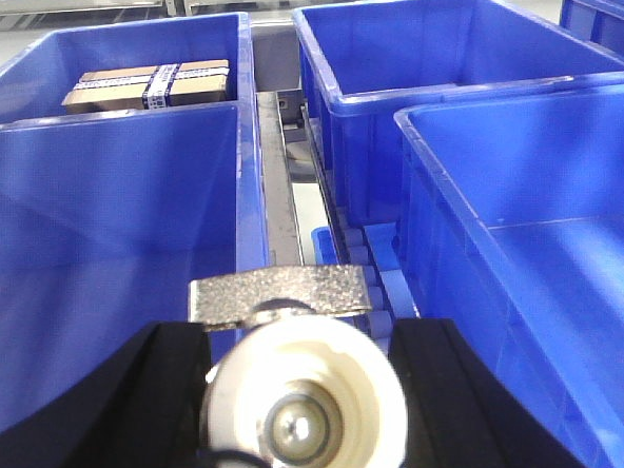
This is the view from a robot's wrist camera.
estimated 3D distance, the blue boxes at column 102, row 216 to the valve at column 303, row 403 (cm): 50.3
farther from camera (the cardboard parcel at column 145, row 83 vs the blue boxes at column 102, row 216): cardboard parcel
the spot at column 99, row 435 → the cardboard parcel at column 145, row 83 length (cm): 85.0
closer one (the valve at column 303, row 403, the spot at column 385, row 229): valve at column 303, row 403
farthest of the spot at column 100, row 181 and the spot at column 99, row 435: spot at column 100, row 181
